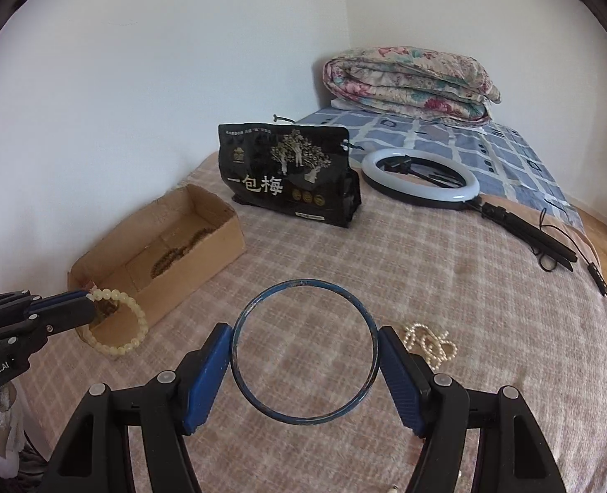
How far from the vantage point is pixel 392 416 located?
0.176 m

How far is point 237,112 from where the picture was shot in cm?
65.9

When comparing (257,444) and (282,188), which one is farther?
(282,188)

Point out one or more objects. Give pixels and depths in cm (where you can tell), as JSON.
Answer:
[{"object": "folded quilt", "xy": [407, 85], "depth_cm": 81.7}, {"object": "ring light", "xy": [420, 180]}, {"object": "blue bangle", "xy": [305, 350]}, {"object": "bracelet", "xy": [132, 325]}, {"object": "pearl necklace", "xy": [430, 341]}]

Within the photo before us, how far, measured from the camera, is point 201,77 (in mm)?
502

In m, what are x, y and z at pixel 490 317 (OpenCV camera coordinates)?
(0.220, 0.079, 0.231)

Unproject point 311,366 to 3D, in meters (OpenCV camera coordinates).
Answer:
(0.008, 0.113, 0.223)

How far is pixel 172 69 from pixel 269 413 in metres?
0.650

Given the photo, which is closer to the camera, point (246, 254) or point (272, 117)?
point (246, 254)

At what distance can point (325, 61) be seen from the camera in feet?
3.214

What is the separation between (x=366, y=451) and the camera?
0.512ft

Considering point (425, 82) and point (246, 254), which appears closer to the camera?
point (246, 254)

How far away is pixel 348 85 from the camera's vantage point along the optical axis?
907 millimetres

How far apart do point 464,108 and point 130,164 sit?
1.128 m

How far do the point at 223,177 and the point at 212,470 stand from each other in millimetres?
428

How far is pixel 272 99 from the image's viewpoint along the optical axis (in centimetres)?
77.1

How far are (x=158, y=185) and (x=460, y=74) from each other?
1.053 meters

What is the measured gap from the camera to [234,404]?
7.77 inches
